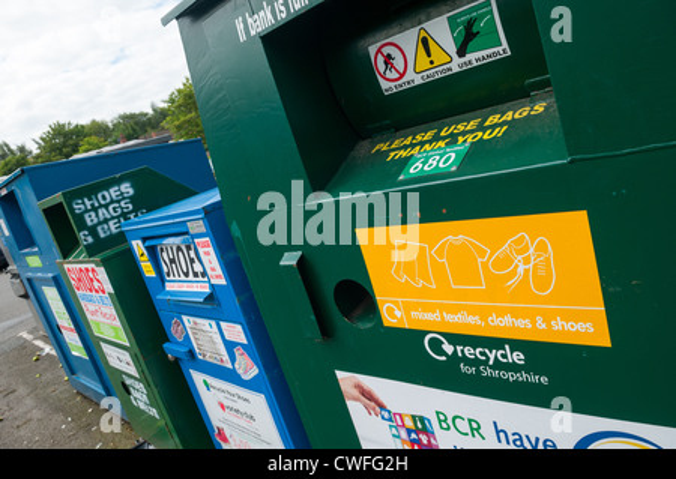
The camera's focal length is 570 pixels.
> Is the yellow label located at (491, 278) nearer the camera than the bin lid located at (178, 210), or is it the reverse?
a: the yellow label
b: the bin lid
a: the yellow label
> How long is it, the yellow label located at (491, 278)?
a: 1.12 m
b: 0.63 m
b: 0.63 m
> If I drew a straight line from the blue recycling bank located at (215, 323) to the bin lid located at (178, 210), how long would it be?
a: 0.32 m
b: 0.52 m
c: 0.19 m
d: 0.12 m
b: 0.52 m
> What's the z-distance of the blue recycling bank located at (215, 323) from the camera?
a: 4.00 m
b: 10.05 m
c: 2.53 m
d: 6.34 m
c: 2.53 m
